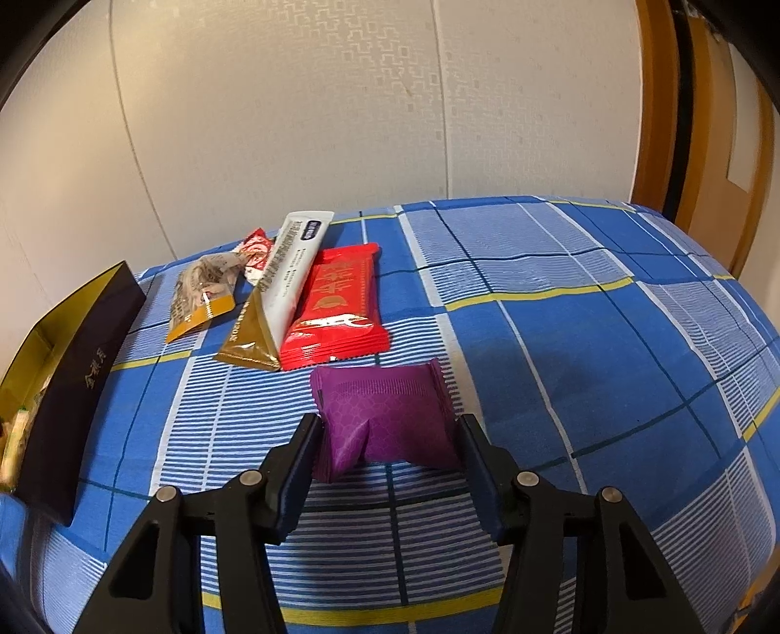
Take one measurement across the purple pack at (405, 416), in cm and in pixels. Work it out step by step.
Real span ≈ 5.1 cm
Opposite edges: (323, 424), (453, 412)
Span in the image = sqrt((453 - 323)^2 + (424 - 412)^2) = 131 px
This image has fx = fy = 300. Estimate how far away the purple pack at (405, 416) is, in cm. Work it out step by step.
Depth = focal length * real span / span in the image = 300 * 5.1 / 131 = 11.7 cm
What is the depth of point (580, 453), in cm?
10.5
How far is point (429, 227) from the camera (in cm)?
26.1
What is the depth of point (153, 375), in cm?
17.2
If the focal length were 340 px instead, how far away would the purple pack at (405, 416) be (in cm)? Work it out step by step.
Depth = focal length * real span / span in the image = 340 * 5.1 / 131 = 13.2 cm
